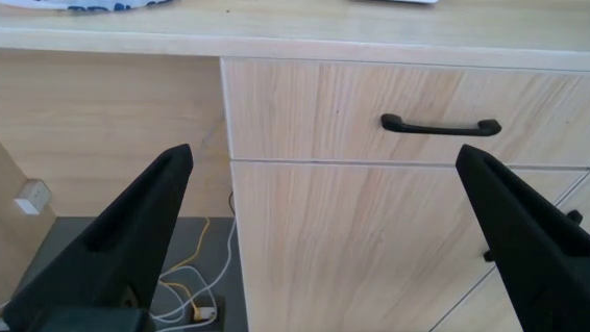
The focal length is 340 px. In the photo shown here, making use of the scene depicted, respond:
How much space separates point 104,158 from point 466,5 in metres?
1.023

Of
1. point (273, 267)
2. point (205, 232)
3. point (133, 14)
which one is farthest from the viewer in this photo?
point (205, 232)

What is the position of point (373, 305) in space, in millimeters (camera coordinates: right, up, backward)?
(168, -296, -717)

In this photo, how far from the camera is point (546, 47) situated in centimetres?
31.4

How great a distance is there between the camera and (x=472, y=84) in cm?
33.1

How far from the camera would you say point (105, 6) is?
11.67 inches

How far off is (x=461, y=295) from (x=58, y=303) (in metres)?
0.772

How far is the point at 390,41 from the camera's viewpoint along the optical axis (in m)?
0.300

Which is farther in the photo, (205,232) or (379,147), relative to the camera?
(205,232)

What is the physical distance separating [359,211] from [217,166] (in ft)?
2.166

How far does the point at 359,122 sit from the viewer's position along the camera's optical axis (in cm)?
35.8

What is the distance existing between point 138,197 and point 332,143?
297mm

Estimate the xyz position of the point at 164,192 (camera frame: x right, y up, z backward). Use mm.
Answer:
(-39, -8, -103)

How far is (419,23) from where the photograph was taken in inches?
12.96

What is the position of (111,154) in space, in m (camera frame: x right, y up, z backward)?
(-0.546, 0.033, -1.027)

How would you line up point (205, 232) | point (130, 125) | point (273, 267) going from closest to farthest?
point (273, 267), point (130, 125), point (205, 232)

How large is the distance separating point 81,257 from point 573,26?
0.472m

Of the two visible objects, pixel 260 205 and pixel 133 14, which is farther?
pixel 260 205

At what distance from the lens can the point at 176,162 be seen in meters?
0.115

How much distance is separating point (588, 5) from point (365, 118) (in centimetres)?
31.3

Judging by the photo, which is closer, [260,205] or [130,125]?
[260,205]

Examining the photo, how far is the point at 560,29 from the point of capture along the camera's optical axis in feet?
1.131

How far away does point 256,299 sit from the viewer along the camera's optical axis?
675mm
